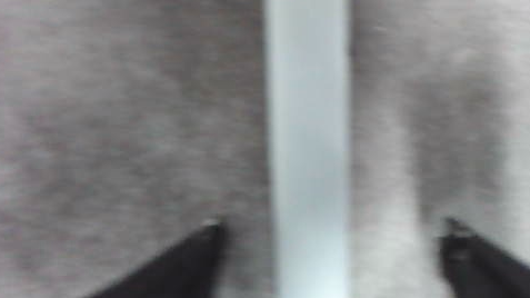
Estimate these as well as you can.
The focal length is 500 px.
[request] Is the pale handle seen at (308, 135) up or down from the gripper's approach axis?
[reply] Move the gripper up.
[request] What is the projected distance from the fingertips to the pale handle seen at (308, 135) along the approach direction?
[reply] It's 1.2 centimeters.
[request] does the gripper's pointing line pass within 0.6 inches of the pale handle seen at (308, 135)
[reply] No
